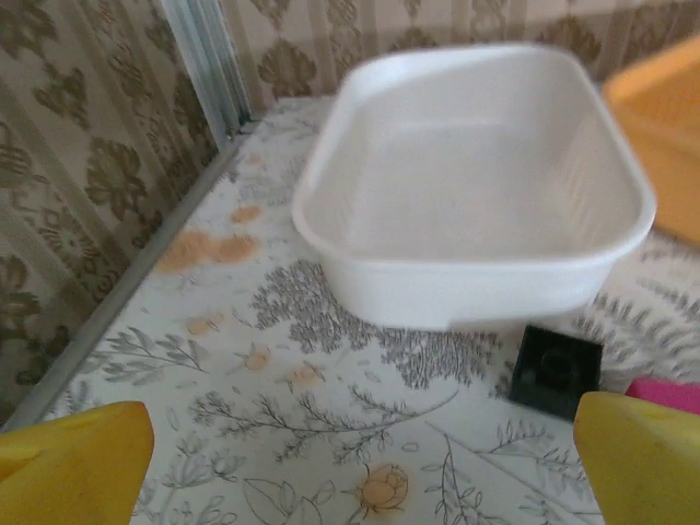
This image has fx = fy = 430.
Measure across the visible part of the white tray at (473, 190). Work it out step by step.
Actual size: about 16.4 cm
Edge pixels: (293, 205), (638, 166)
Apparent size = sqrt((638 - 293)^2 + (205 - 166)^2) = 347 px
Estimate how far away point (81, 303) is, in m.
0.332
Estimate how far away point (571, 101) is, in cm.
28.2
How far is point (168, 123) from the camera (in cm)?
42.4
